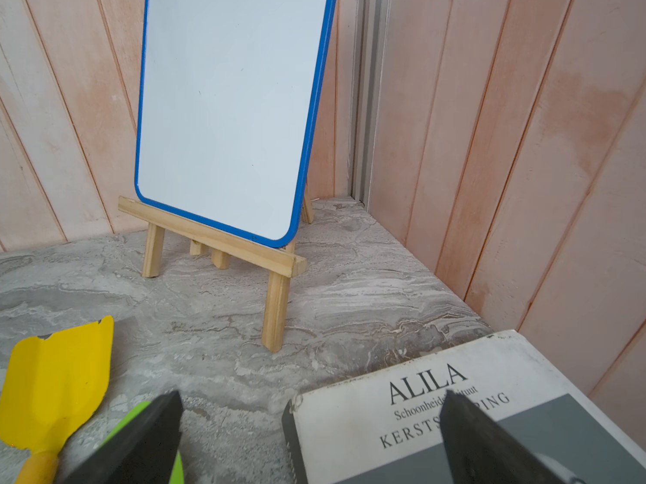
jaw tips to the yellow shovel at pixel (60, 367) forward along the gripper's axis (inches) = 4.0
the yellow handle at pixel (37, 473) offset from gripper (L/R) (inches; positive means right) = -6.5
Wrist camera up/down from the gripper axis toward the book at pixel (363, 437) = down
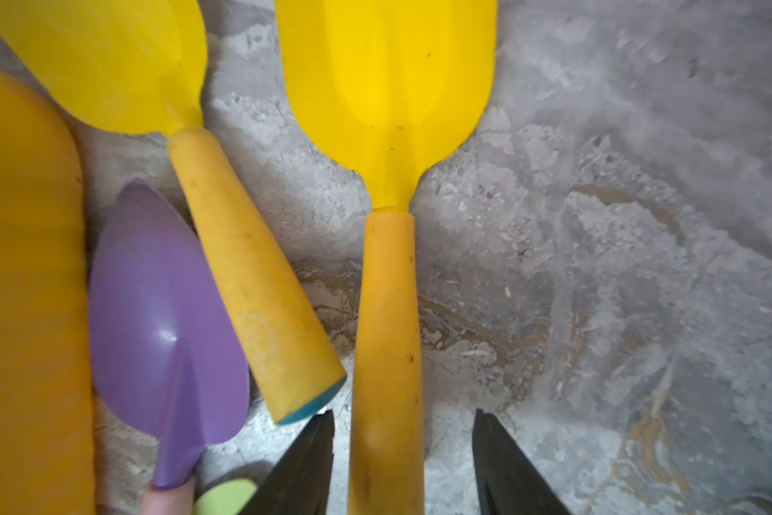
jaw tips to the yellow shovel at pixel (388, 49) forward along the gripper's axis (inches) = 2.4
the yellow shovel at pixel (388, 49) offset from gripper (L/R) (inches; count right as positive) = -0.3
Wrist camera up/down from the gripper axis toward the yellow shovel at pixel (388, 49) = up
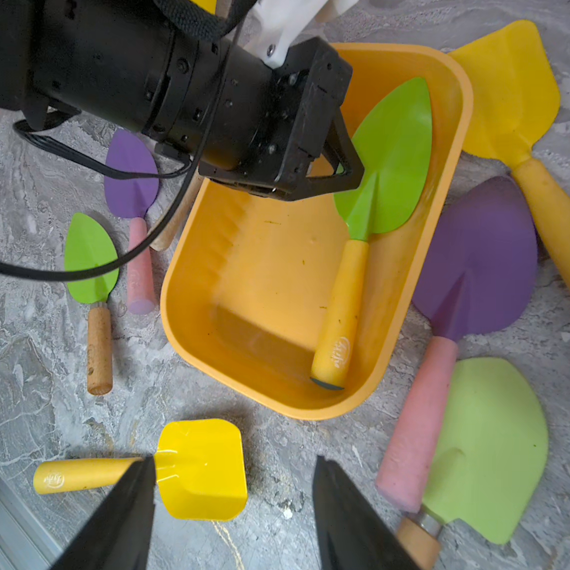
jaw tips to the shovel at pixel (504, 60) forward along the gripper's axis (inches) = 9.2
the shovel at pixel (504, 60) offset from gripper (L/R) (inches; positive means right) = 7.8
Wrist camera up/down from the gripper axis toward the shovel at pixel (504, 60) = up
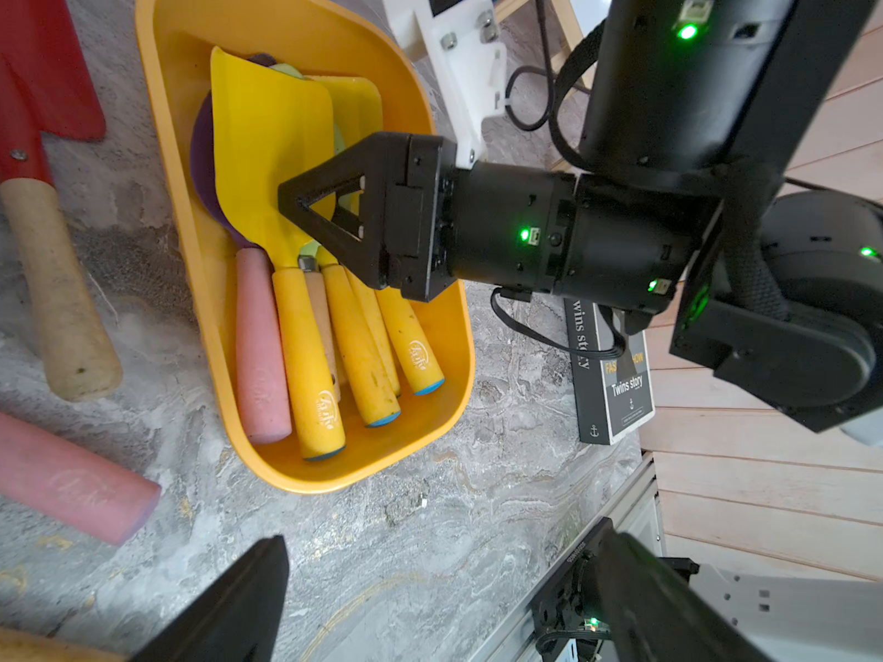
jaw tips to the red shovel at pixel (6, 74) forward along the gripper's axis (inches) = 5.0
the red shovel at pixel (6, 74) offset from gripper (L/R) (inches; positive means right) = -7.3
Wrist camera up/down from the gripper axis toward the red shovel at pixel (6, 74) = up
